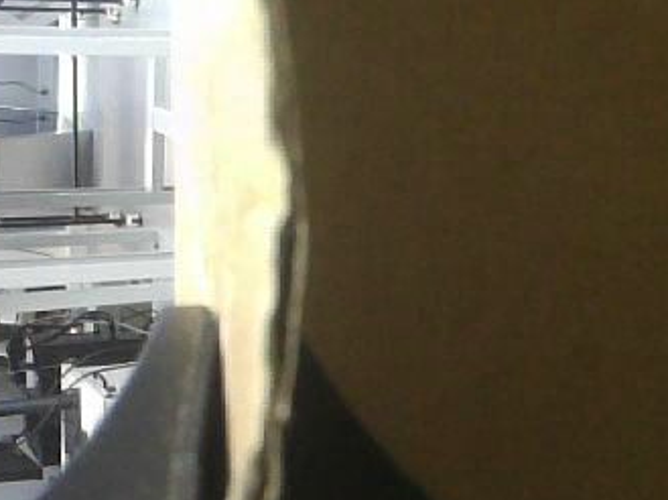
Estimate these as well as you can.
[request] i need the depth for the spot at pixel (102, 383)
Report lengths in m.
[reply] 2.97
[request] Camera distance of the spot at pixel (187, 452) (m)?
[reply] 0.09
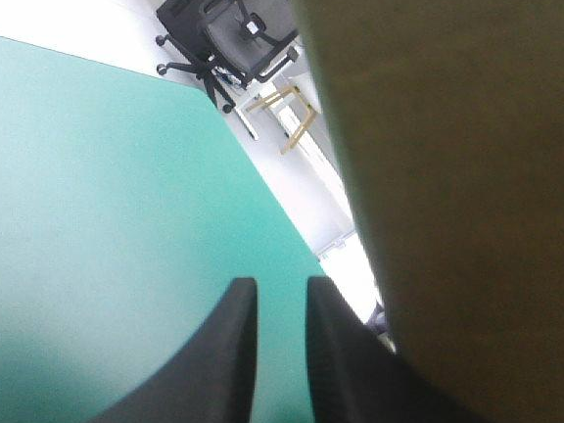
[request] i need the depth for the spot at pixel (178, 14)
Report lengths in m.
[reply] 3.90
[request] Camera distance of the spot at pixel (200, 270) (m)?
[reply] 0.55
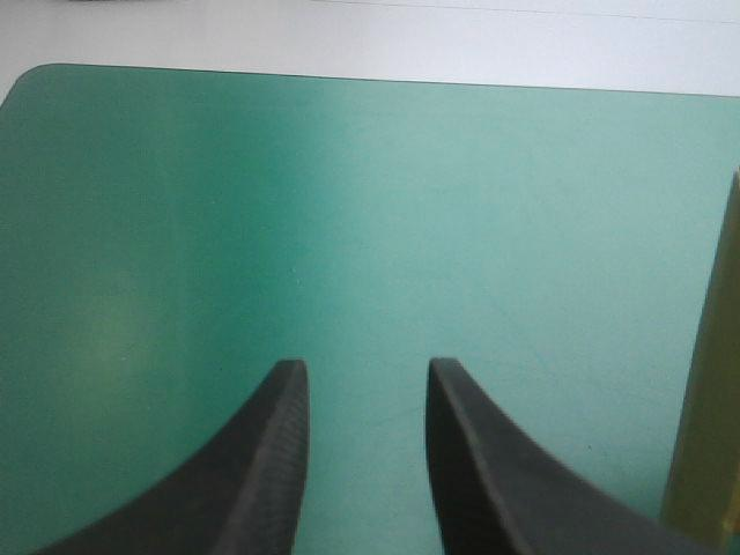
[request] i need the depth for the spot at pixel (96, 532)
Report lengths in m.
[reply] 0.06
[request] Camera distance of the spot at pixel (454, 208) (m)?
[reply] 0.46
